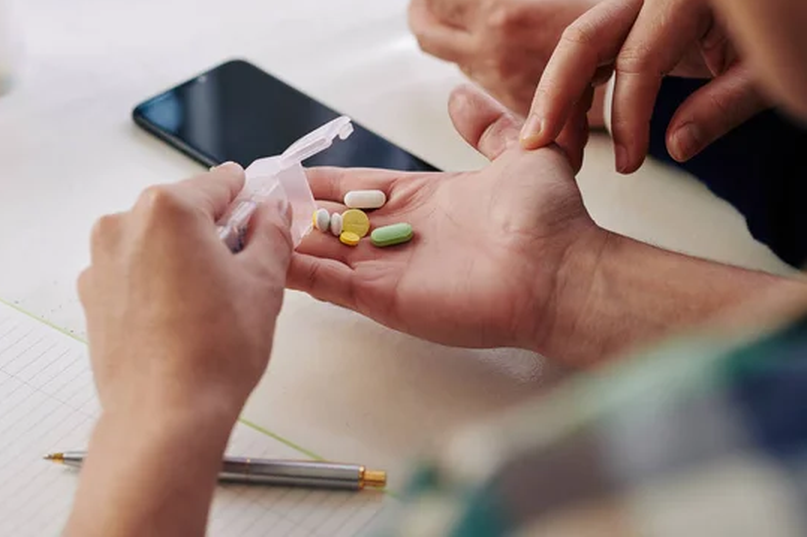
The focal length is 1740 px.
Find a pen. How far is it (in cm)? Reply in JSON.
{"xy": [274, 473], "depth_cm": 65.8}
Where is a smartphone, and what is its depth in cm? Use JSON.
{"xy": [256, 123], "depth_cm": 84.3}
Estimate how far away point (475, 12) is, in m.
0.885
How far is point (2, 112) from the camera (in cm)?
85.7
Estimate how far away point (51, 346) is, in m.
0.712
